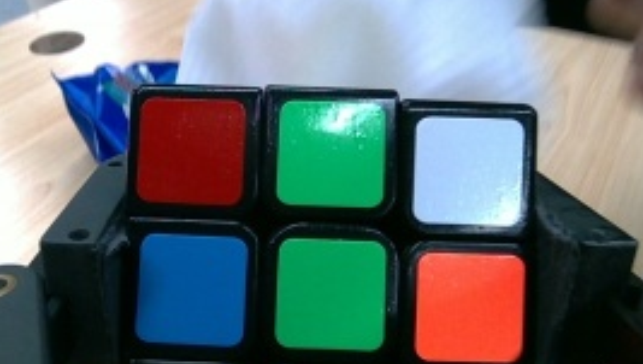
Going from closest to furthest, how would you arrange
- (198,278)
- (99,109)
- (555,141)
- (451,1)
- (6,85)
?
1. (198,278)
2. (451,1)
3. (99,109)
4. (555,141)
5. (6,85)

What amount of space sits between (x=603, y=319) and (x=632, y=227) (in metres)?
0.245

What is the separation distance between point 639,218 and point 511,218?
0.257 meters

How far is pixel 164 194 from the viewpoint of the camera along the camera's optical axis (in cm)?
7.9

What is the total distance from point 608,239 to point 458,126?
0.082 ft

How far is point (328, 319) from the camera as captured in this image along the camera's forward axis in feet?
0.261

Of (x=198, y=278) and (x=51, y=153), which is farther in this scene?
(x=51, y=153)

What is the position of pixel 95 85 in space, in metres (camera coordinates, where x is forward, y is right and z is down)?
(0.282, -0.129, -0.055)

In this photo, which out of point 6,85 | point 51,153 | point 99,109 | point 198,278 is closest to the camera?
point 198,278

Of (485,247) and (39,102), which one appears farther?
(39,102)

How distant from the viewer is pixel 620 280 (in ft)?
0.254

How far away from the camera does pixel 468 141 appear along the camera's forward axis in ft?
0.270

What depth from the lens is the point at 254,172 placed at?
0.263 ft

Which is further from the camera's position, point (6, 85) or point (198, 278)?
point (6, 85)

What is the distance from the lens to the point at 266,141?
8.1 centimetres

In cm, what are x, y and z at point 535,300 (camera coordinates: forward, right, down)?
(8.3, 3.1, 1.8)

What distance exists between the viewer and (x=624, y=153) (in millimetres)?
344

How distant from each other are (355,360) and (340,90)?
4.1cm

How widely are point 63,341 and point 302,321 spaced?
0.035 meters

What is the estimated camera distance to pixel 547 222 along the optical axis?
82 mm

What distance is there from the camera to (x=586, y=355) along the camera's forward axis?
8.1 cm

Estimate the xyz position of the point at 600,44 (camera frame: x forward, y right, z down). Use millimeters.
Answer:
(462, 228, -114)
